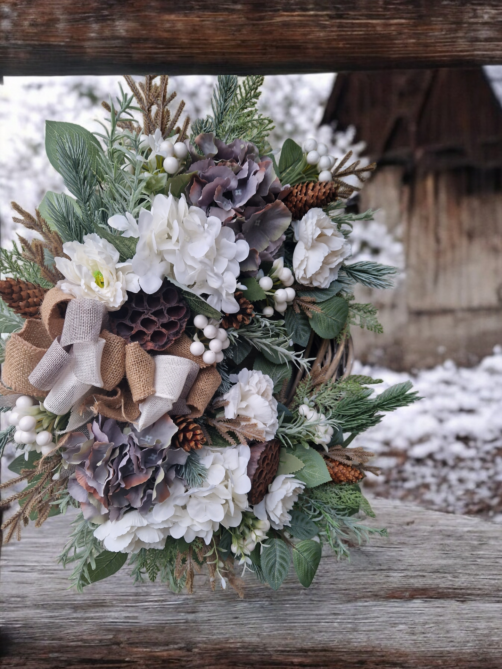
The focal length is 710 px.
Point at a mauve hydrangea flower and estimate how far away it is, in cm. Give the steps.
Pixel: (121, 467)
Edges: (69, 485), (181, 449)
Apparent size = √((181 − 69)² + (485 − 449)²) = 118 px
True size ≈ 11.1 cm
Distance = focal length × true size / apparent size = 710 × 11.1 / 118 = 66.8 cm
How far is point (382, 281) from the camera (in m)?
0.780
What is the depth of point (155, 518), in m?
0.686
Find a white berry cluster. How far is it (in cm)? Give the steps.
Pixel: (30, 426)
Edges: (17, 398), (44, 455)
Apparent size = √((44 − 17)² + (455 − 398)²) = 63 px
True size ≈ 5.9 cm
Distance = focal length × true size / apparent size = 710 × 5.9 / 63 = 66.5 cm
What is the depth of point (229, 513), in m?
0.713
